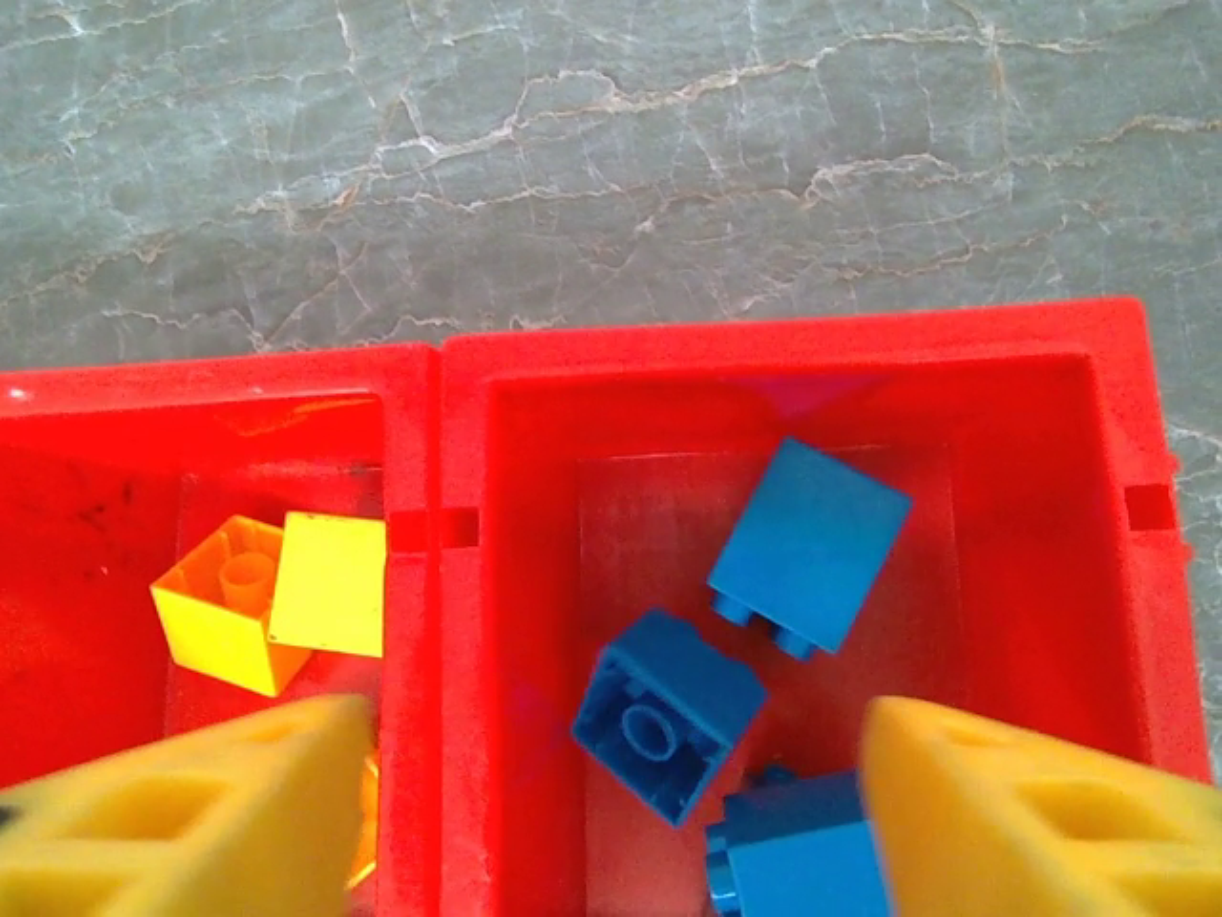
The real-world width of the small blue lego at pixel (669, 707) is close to 3 cm.
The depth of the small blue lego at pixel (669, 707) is 15 cm.
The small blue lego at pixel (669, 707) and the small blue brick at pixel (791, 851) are 4 cm apart.
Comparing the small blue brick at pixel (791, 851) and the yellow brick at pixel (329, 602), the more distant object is the yellow brick.
